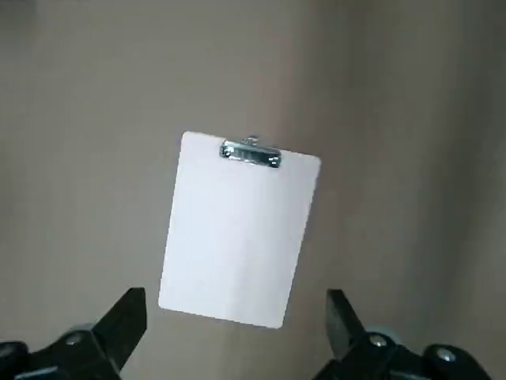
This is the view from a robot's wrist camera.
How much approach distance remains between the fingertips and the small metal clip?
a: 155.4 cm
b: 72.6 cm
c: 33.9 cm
c
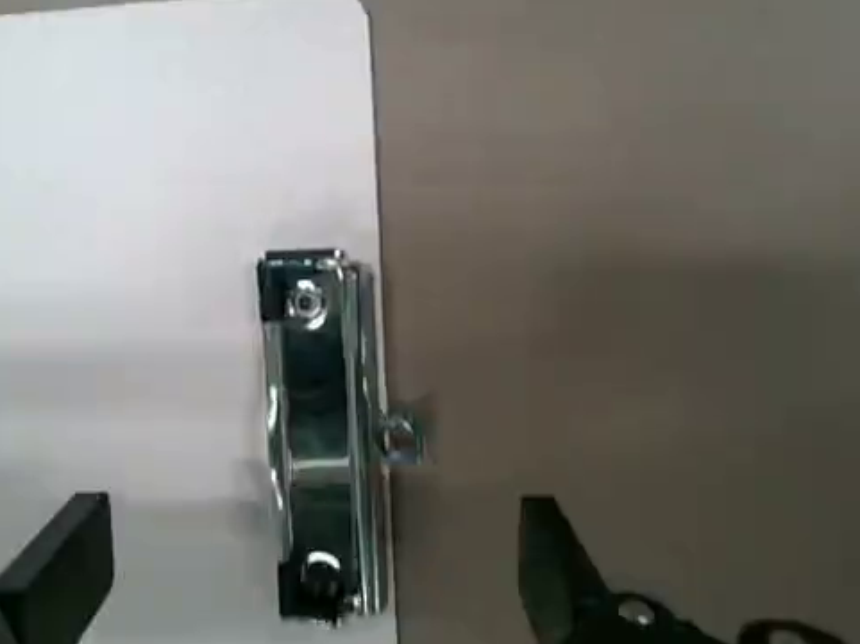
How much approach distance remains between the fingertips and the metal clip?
1.4 cm
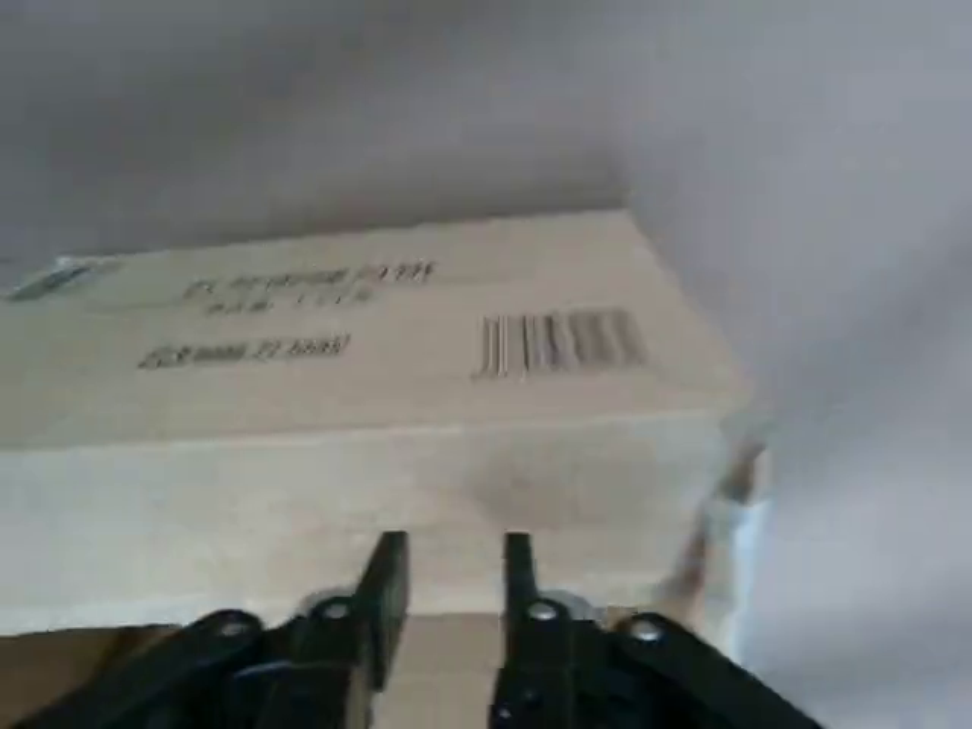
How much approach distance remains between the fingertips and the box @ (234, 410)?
0.8 cm
